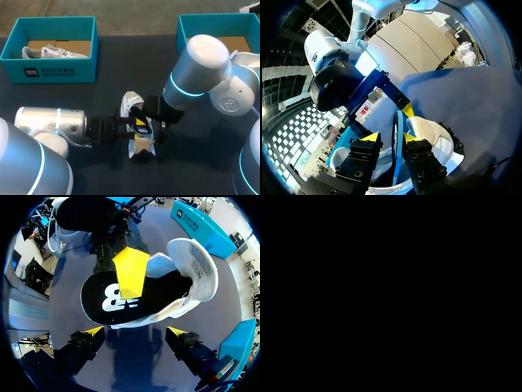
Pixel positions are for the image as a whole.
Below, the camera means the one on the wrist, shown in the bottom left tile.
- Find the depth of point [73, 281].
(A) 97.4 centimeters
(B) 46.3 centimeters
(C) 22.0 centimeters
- (C)
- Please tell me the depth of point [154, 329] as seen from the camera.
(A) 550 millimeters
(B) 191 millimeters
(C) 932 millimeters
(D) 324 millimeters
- (B)
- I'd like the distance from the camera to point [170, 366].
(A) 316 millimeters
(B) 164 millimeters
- (B)
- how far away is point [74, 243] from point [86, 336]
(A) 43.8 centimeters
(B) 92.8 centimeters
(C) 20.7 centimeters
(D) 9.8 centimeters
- (A)
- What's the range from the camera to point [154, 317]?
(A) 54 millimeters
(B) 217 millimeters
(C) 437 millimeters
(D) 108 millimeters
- (D)
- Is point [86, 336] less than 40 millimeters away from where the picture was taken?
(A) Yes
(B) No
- (B)
